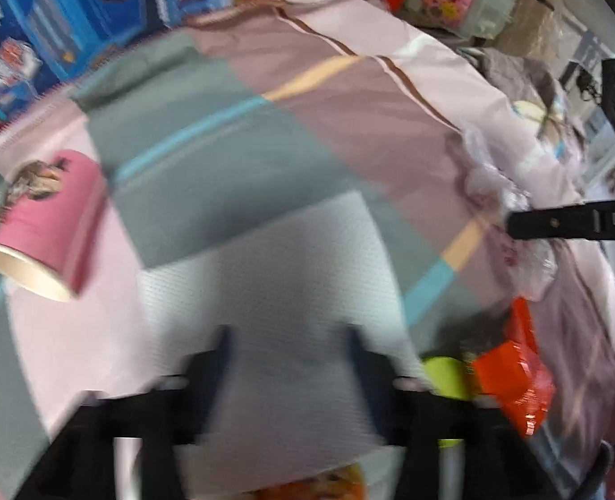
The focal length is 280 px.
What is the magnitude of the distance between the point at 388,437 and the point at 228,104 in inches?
10.04

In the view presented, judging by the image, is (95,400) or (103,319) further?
(103,319)

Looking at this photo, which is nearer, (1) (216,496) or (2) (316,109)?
(1) (216,496)

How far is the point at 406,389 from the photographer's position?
0.075 m

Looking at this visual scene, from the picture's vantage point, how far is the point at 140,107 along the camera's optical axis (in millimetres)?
205

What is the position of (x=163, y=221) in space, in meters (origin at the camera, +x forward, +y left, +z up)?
(0.160, 0.092, 0.019)

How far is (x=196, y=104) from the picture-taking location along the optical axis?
0.693ft

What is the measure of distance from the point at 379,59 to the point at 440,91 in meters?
0.075

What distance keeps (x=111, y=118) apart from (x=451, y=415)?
32.7 centimetres

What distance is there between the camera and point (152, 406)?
0.058 meters

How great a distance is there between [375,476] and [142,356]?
5.74 inches

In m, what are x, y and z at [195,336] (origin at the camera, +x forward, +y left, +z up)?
(0.132, 0.059, -0.046)

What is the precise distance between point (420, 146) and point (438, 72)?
0.127 m

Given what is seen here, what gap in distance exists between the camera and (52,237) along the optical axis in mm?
98

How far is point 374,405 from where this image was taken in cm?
7.4

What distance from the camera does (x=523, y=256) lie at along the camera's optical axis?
5.67 inches

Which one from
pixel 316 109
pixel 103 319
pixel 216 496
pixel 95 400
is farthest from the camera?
pixel 316 109

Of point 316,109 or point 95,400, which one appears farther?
point 316,109

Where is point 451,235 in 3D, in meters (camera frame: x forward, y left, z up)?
(0.179, -0.104, 0.011)

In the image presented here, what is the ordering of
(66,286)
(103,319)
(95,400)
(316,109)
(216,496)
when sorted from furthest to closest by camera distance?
1. (316,109)
2. (103,319)
3. (66,286)
4. (216,496)
5. (95,400)

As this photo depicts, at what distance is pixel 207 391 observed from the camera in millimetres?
73

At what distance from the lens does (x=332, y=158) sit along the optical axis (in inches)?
7.69

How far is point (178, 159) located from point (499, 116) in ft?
1.123
